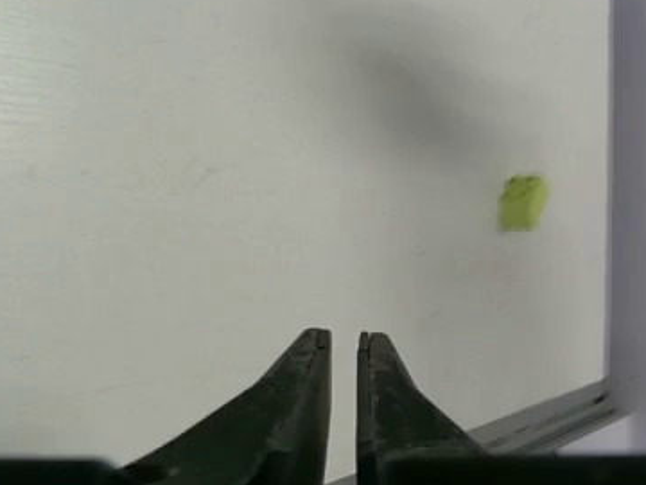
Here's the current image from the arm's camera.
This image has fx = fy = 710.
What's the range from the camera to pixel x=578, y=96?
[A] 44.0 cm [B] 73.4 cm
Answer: [B] 73.4 cm
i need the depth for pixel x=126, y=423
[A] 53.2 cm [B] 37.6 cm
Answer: [B] 37.6 cm
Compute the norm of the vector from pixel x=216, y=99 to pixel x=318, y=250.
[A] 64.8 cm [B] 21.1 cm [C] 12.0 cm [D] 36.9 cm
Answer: [C] 12.0 cm
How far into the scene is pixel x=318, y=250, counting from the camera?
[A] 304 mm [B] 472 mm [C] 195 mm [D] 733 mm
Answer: [B] 472 mm
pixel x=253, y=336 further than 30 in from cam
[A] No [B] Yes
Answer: [A] No
